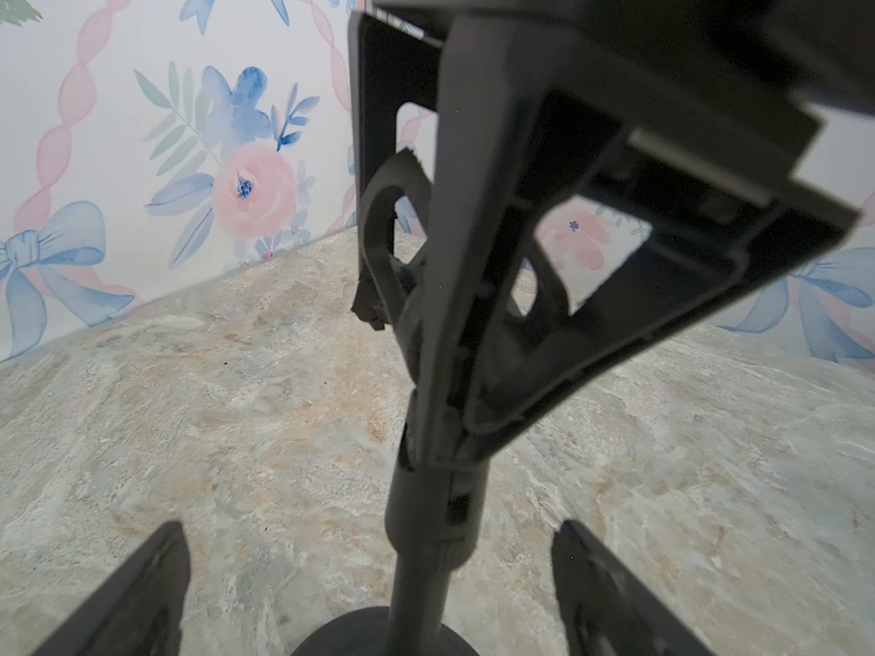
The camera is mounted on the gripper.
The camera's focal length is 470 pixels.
To reach the rod at pixel column 427, row 543, the hand has to go right.
Relative to the camera, the rod at pixel column 427, row 543 sits at a depth of 5 inches.
